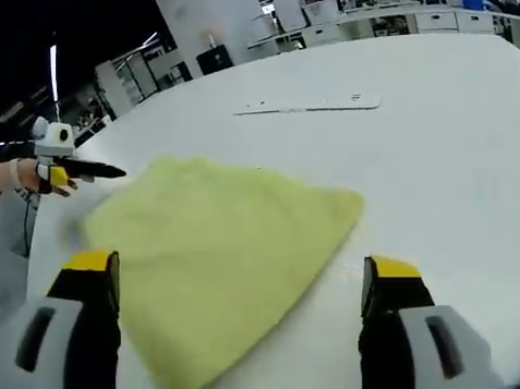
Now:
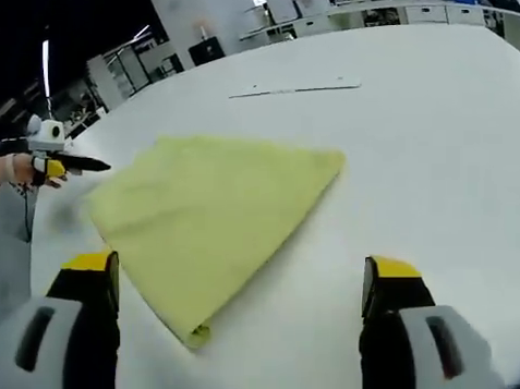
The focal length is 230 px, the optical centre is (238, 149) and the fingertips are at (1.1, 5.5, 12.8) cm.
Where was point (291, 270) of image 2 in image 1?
[302, 326]
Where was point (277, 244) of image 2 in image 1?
[287, 308]
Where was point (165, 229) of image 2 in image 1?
[163, 270]
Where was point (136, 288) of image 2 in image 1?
[131, 339]
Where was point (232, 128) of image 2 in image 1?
[237, 152]
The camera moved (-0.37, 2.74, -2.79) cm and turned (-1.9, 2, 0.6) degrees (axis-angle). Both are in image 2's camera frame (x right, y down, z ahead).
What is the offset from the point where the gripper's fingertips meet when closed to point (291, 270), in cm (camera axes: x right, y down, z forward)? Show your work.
Same point in image 1: (302, 326)
Lens distortion: too large to triangulate
Depth by eye ≈ 13.7 cm
Right of the camera ≈ 3.6 cm
Down from the camera ≈ 8.2 cm
Offset = (right, down, depth) - fingertips = (3.6, 8.2, 13.7) - (1.1, 5.5, 12.8) = (2.5, 2.7, 0.9) cm
Between the fingers? no
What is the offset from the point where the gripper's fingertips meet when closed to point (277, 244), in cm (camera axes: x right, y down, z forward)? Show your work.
Same point in image 1: (287, 308)
Lens distortion: too large to triangulate
Depth by eye ≈ 15.5 cm
Right of the camera ≈ 2.8 cm
Down from the camera ≈ 6.9 cm
Offset = (right, down, depth) - fingertips = (2.8, 6.9, 15.5) - (1.1, 5.5, 12.8) = (1.7, 1.4, 2.7) cm
Between the fingers? no
